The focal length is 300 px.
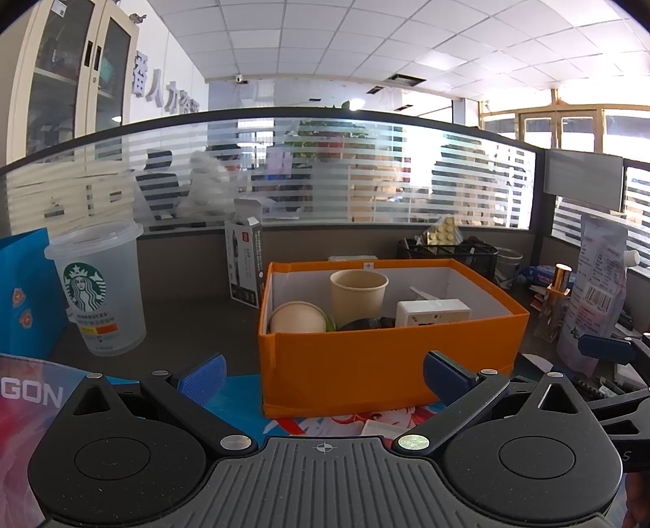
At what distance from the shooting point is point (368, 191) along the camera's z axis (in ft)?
1.787

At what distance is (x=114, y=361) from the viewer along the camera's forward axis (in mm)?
342

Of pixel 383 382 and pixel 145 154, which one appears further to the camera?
pixel 145 154

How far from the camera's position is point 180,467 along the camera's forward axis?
0.158 ft

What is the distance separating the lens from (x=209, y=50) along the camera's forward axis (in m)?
2.705

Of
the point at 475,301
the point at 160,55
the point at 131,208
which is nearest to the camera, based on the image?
the point at 475,301

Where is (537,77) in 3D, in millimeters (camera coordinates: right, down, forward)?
(2925, -2800, 2697)

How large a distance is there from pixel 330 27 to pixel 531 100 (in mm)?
3381

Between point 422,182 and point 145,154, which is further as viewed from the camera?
point 422,182

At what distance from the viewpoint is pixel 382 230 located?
567 millimetres

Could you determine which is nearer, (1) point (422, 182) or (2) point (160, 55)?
(1) point (422, 182)

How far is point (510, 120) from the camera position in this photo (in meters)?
3.876

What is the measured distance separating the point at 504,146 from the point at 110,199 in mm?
835

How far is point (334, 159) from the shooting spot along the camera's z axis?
1.687ft

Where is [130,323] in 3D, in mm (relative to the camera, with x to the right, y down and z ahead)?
(-283, 63, 369)

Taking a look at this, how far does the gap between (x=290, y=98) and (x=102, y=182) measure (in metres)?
4.783

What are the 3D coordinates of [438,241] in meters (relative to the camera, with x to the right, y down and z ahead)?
(0.225, -0.078, 0.576)

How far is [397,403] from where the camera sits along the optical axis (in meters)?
0.286

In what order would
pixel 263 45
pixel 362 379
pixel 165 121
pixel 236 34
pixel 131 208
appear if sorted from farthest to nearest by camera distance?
1. pixel 263 45
2. pixel 236 34
3. pixel 131 208
4. pixel 165 121
5. pixel 362 379

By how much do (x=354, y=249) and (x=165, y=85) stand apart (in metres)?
2.983

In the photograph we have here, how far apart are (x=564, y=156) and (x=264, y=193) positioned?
2.240 feet

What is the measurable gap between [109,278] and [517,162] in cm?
81.6

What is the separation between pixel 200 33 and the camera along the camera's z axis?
7.331ft
